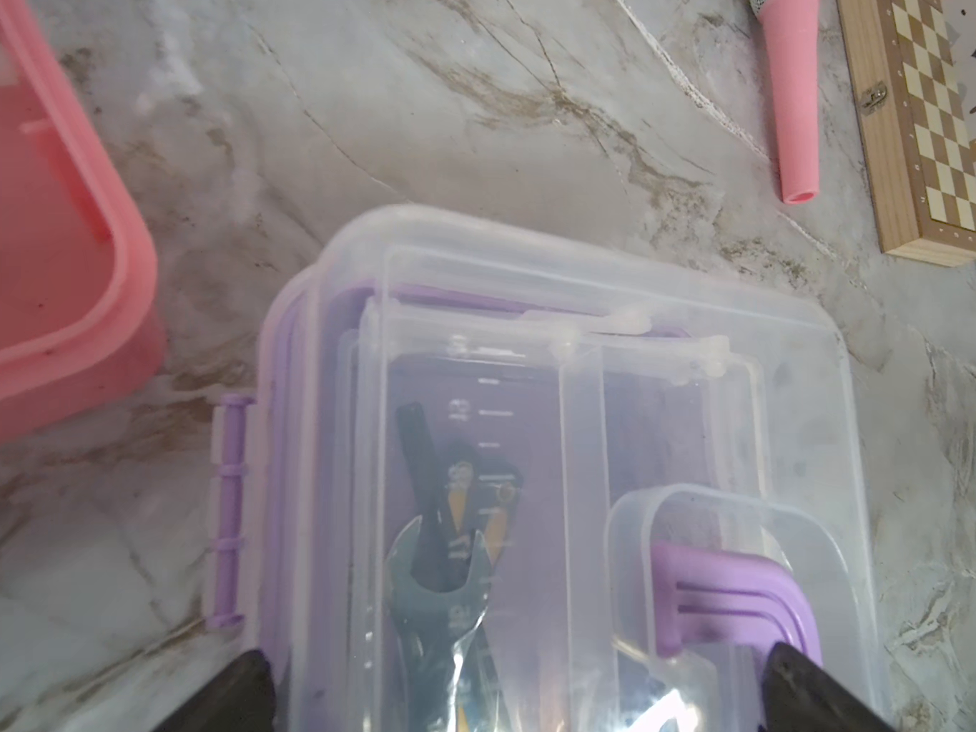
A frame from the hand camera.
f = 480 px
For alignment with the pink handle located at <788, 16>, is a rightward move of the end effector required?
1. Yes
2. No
1. Yes
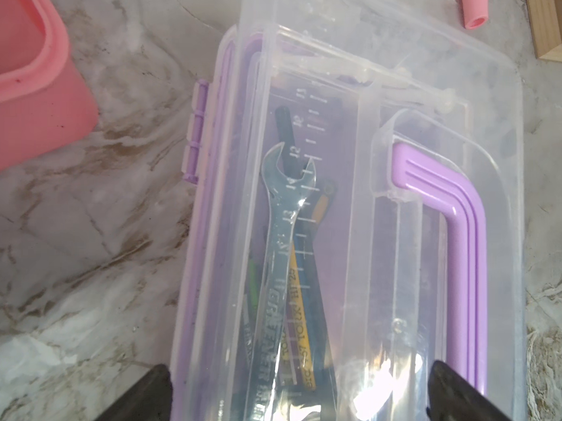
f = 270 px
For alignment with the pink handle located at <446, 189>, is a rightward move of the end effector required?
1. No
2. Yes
2. Yes
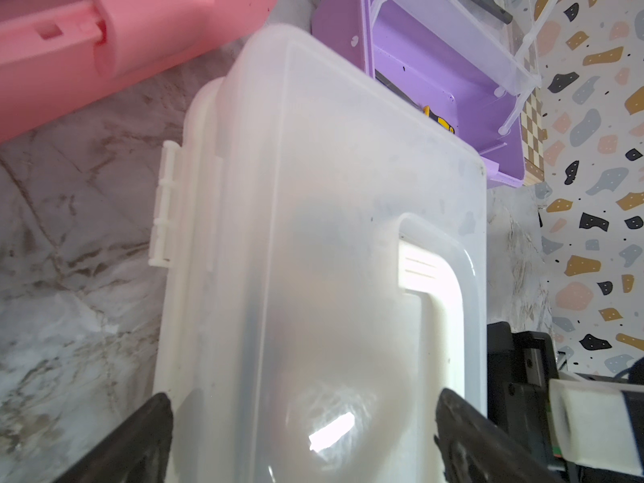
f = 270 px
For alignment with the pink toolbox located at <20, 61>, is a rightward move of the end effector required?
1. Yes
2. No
2. No
